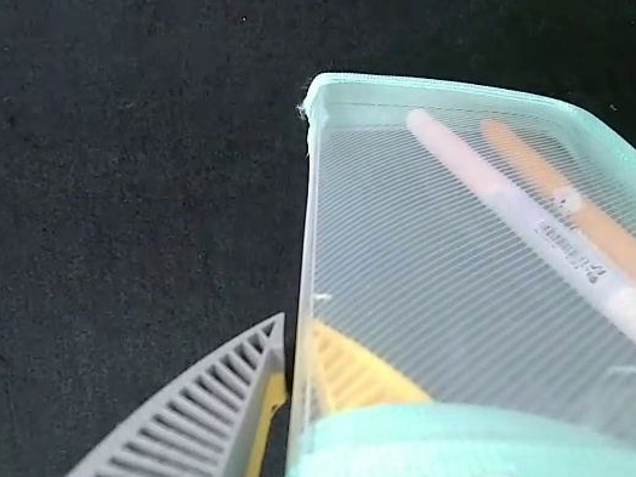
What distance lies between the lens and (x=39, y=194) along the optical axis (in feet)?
0.810

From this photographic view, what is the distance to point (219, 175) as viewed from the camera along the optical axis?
24.3 cm

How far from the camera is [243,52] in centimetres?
23.6

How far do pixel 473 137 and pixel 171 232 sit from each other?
137 mm

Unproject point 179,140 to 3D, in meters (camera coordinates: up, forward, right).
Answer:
(0.043, 0.243, -0.061)

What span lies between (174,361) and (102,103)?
0.121 metres

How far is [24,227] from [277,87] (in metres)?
0.130

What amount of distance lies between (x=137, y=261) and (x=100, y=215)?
2.6 cm

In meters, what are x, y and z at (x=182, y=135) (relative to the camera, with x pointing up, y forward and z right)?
(0.045, 0.242, -0.059)

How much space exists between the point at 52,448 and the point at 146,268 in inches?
4.08

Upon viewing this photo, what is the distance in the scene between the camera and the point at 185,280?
0.830ft

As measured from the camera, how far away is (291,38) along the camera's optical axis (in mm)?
234

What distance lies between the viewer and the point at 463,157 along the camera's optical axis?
221 millimetres

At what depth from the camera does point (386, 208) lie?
213mm

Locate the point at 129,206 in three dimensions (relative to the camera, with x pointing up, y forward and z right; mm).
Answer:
(14, 247, -84)

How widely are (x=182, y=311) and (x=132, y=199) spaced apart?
0.183 ft

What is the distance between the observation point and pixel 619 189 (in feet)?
0.719

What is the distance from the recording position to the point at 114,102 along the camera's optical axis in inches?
9.51
